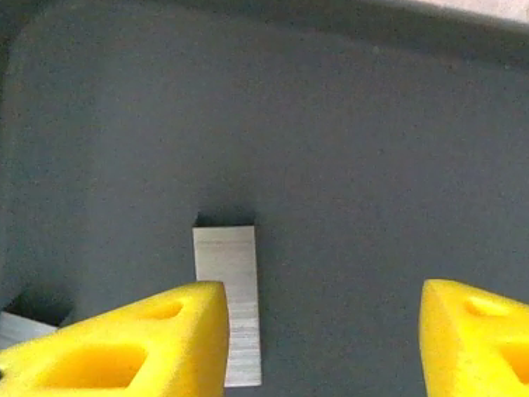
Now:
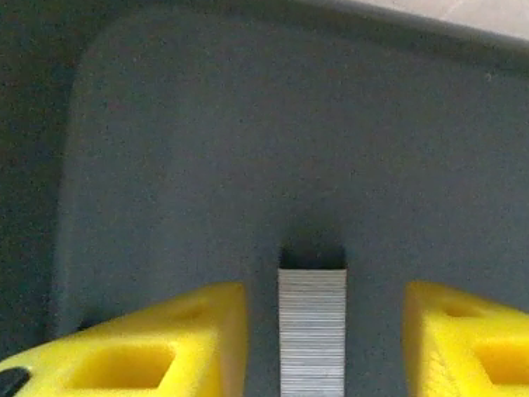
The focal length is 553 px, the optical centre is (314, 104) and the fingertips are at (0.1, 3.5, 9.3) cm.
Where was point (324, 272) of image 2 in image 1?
[234, 229]
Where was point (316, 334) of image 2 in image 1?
[229, 288]
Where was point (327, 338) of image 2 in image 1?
[241, 292]
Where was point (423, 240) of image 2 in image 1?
[327, 202]
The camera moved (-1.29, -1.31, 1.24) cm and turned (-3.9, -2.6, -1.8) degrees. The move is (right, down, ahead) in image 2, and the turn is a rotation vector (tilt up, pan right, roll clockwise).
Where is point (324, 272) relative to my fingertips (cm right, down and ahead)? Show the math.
In image 1: (234, 229)
Lens distortion: small
With the camera's turn undone = (234, 229) rotated by (3.9, 2.6, 1.8) degrees = (257, 187)
Parallax in y = 187 - 272 = -85 px
Pixels from centre = 187 - 104 = 83 px
Depth = (focal length * move down - pixels from centre * move ahead) / parallax = (553 * (-1.31) - 83 * 1.24) / (-85) = (-724.43 - 102.92) / (-85) = -827.35 / (-85) = 9.7 cm
Right of the camera = (x - centre x) * depth / focal length = (324 - 314) * 9.7 / 553 = 0.2 cm
Down from the camera = (y - centre y) * depth / focal length = (272 - 104) * 9.7 / 553 = 2.9 cm
From the fingertips = (right, down, depth) - fingertips = (0.2, 2.9, 9.7) - (0.1, 3.5, 9.3) = (0.1, -0.6, 0.4) cm
If I closed now, would that point be between the fingertips? maybe
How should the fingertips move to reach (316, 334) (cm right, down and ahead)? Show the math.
In image 1: (229, 288)
Lens distortion: small
With the camera's turn undone = (229, 288) rotated by (3.9, 2.6, 1.8) degrees = (251, 244)
Parallax in y = 244 - 334 = -90 px
Pixels from centre = 244 - 104 = 140 px
Depth = (focal length * move down - pixels from centre * move ahead) / parallax = (553 * (-1.31) - 140 * 1.24) / (-90) = (-724.43 - 173.6) / (-90) = -898.03 / (-90) = 10.0 cm
Right of the camera = (x - centre x) * depth / focal length = (316 - 314) * 10.0 / 553 = 0.0 cm
Down from the camera = (y - centre y) * depth / focal length = (334 - 104) * 10.0 / 553 = 4.2 cm
From the fingertips = (right, down, depth) - fingertips = (0.0, 4.2, 10.0) - (0.1, 3.5, 9.3) = (-0.1, 0.7, 0.7) cm
If I closed now, would that point be between the fingertips? yes
